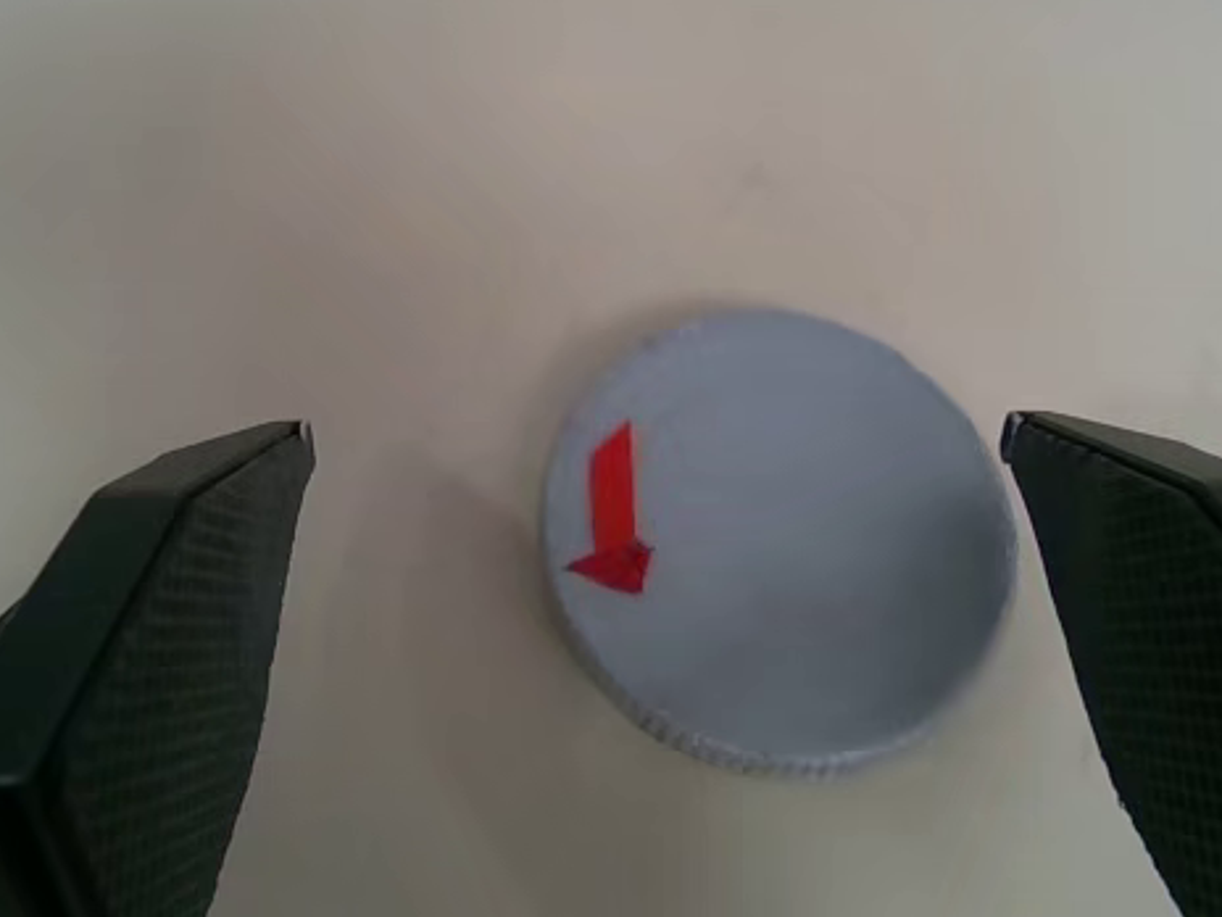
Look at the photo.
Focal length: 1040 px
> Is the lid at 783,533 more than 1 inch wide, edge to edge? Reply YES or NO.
YES
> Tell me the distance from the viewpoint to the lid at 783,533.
11.0 centimetres
